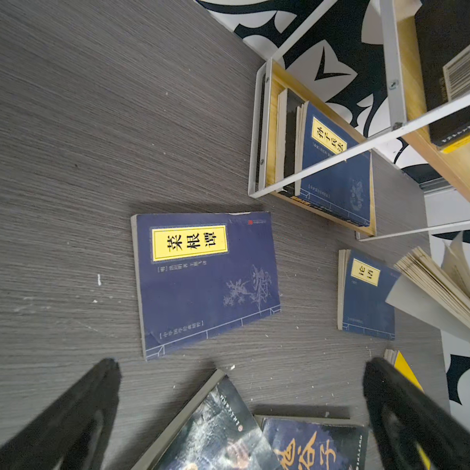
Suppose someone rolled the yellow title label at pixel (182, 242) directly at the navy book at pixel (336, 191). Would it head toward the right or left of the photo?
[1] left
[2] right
[2]
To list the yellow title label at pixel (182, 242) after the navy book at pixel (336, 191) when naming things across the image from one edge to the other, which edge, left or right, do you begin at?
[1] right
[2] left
[1]
